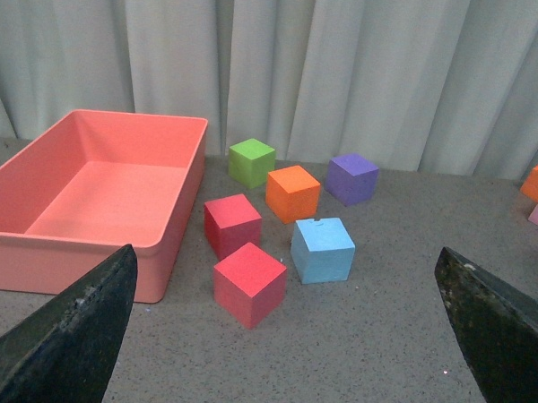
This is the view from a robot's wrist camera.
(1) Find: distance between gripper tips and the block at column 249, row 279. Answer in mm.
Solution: The Euclidean distance from the gripper fingertips to the block at column 249, row 279 is 294 mm.
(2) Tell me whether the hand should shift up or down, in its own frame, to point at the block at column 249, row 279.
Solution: To aim directly at the block at column 249, row 279, the end effector must shift, in its own frame, down.
